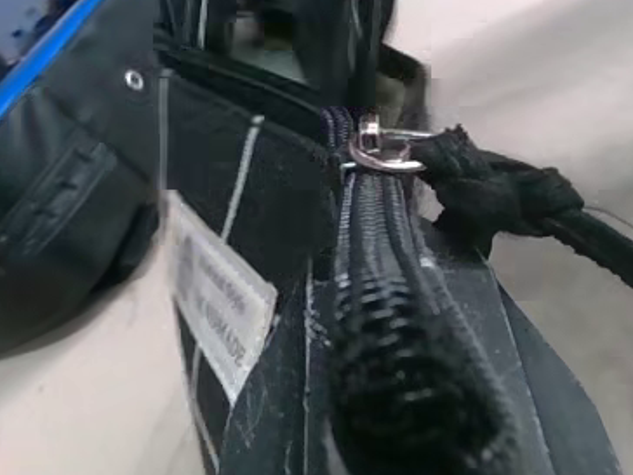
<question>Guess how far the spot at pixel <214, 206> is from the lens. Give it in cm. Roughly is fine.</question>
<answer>14 centimetres</answer>
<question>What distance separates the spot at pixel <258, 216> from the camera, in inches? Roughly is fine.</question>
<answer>5 inches</answer>
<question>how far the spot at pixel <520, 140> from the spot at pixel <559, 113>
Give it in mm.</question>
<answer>20 millimetres</answer>
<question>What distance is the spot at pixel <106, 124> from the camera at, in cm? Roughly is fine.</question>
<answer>42 centimetres</answer>
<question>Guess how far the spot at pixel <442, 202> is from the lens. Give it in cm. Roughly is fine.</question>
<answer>8 centimetres</answer>
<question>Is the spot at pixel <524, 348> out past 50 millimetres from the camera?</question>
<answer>Yep</answer>
